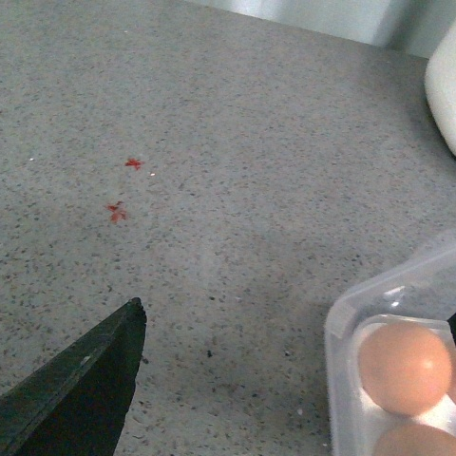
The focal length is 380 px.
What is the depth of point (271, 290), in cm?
23.5
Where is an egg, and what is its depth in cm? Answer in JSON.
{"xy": [404, 358], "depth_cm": 16.3}
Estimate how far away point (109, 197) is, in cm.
25.1
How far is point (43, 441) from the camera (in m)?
0.061
